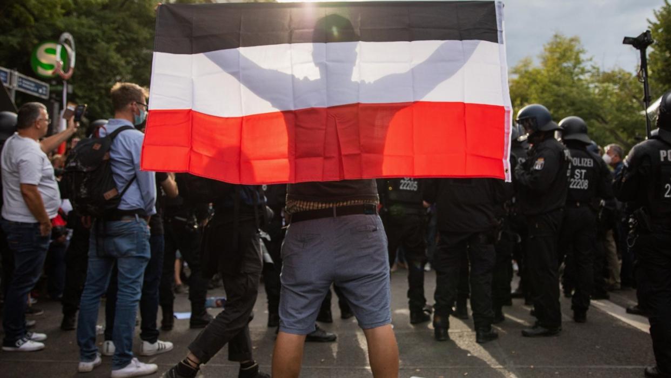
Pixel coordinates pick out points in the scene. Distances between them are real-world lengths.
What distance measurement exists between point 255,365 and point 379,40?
97.5 inches

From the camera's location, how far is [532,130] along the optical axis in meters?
5.77

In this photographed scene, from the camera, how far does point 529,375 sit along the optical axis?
14.4 feet

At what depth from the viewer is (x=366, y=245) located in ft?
10.0

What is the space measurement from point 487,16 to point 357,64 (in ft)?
2.29

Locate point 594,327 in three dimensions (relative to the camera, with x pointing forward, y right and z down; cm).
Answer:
(595, 263, 141)

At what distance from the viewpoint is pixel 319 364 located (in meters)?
4.77

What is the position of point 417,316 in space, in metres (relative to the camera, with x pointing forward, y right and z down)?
(6.21, 0.87, 1.35)

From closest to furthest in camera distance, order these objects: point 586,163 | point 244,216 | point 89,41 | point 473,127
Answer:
point 473,127 < point 244,216 < point 586,163 < point 89,41

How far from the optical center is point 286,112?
296 centimetres

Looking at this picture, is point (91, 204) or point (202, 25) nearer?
point (202, 25)

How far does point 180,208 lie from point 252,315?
170cm

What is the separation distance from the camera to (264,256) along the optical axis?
436cm

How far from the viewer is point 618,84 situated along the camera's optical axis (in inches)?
1284

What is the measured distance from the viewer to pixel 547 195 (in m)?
5.69

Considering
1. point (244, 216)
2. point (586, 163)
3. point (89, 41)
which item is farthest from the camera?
point (89, 41)

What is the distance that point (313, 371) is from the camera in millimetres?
4578

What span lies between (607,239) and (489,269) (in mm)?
4006

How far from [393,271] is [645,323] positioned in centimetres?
507

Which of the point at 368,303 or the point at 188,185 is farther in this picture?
the point at 188,185

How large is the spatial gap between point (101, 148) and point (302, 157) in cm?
207

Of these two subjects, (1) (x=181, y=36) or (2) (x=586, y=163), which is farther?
(2) (x=586, y=163)

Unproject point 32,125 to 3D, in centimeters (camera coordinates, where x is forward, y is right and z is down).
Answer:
(511, -265, -55)
